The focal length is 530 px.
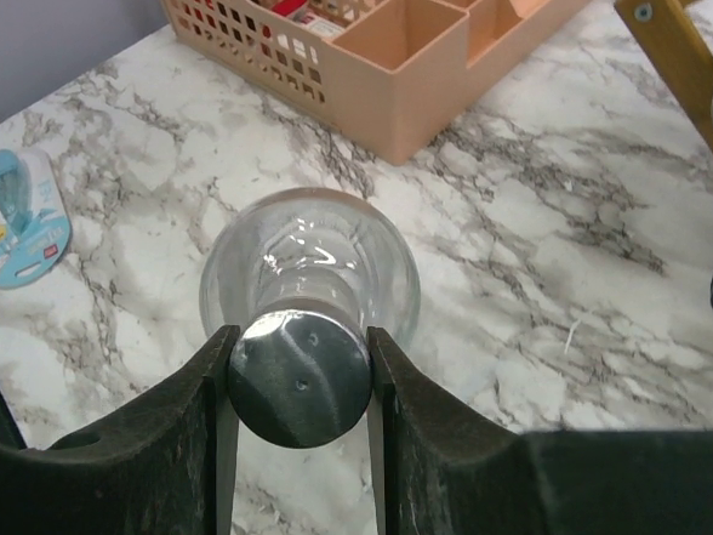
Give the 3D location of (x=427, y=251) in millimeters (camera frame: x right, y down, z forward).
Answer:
(49, -11, 375)

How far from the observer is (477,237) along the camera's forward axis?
37.8cm

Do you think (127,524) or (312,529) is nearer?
(127,524)

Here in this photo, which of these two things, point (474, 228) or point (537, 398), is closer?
point (537, 398)

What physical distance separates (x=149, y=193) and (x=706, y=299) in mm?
413

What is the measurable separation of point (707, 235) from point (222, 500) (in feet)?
1.206

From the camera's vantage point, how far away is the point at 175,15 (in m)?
0.531

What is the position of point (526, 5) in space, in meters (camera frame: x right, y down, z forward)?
(0.153, -0.236, 0.482)

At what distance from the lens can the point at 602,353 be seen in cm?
32.1

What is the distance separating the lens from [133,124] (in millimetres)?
491

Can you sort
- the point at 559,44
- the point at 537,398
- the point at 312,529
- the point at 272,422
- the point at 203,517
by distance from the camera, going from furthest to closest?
the point at 559,44 → the point at 537,398 → the point at 312,529 → the point at 272,422 → the point at 203,517

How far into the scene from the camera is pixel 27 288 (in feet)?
1.299

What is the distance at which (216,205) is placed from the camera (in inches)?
16.56

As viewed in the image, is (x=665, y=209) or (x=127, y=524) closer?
(x=127, y=524)

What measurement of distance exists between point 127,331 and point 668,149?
418mm

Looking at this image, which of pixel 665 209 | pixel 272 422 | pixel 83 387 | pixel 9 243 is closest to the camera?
pixel 272 422

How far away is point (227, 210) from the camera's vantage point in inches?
16.43

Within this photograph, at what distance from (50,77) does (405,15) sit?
1.335 feet

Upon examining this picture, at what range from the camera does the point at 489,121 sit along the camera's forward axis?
43.9cm

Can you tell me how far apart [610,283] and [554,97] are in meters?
0.182

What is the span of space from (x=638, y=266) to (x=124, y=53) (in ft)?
1.764

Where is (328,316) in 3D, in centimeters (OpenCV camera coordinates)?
(-0.7, 1.1, 11.7)

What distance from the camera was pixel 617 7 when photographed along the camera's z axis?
0.252 meters
